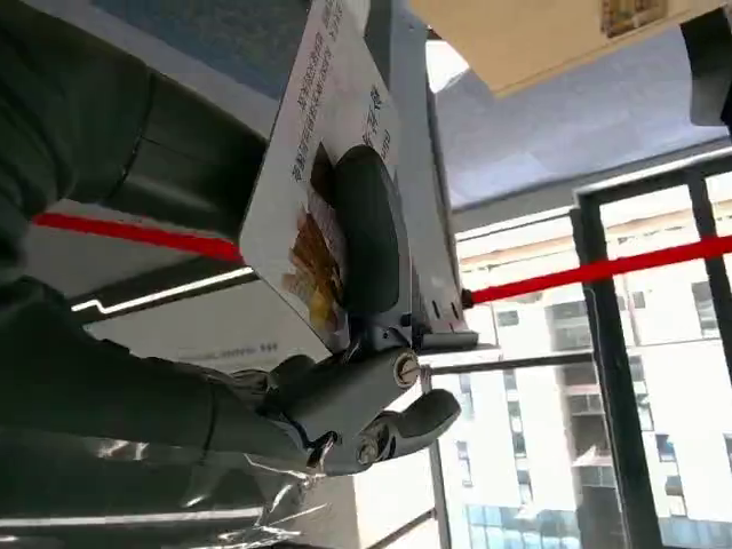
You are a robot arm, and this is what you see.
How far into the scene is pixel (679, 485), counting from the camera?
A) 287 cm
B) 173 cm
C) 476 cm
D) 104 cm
A
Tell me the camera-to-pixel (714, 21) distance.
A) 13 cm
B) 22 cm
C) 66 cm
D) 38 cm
C
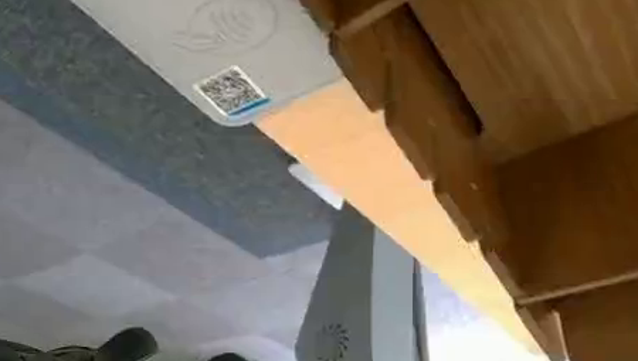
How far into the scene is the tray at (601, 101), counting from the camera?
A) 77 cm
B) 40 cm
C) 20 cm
C
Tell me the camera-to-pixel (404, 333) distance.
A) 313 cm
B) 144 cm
B
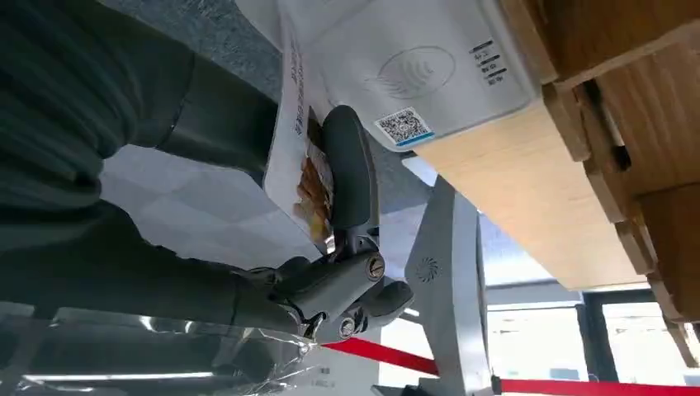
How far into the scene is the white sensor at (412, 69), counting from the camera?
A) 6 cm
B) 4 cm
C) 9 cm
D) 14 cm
D
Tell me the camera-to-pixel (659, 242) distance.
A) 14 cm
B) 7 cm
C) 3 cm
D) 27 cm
A
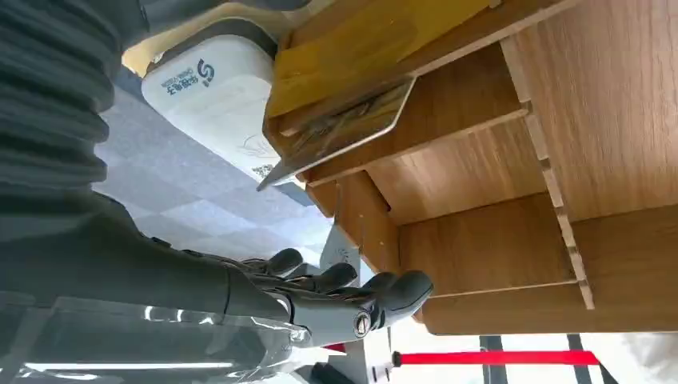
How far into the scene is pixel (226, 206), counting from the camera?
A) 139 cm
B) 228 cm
B
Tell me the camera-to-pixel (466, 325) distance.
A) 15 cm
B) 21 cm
B
